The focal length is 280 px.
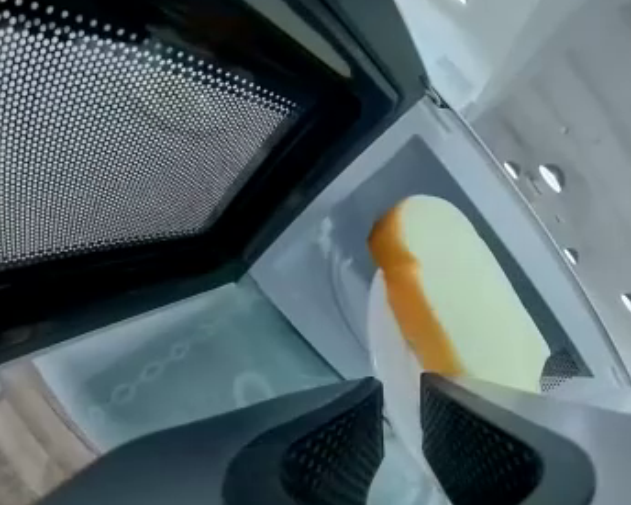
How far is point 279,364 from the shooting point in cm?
26.9

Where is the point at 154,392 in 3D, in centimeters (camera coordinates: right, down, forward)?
(-12.0, 9.8, 18.8)

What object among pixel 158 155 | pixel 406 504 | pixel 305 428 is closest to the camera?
pixel 305 428

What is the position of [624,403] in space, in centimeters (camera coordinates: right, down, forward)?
(29.0, 15.9, 14.4)

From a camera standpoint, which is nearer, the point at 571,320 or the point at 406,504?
the point at 571,320

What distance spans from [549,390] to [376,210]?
254 mm

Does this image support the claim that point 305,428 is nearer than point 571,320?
Yes

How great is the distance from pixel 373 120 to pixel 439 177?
6.9 cm

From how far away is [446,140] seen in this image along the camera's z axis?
0.577ft

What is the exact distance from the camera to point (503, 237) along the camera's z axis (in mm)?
176

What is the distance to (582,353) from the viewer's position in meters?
0.165

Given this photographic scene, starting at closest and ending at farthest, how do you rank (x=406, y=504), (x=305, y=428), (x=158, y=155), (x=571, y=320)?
1. (x=305, y=428)
2. (x=158, y=155)
3. (x=571, y=320)
4. (x=406, y=504)

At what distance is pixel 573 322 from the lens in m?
0.163

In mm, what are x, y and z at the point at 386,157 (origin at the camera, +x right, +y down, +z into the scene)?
(52, -75, 203)

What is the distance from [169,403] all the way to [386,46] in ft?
0.845

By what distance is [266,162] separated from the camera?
17.4cm

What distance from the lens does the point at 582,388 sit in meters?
0.173

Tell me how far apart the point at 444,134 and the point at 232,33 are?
152 mm

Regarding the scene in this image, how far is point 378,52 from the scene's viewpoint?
0.360ft

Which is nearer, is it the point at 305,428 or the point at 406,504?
the point at 305,428

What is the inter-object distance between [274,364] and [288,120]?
0.214 metres

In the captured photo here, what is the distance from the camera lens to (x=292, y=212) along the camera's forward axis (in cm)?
22.0
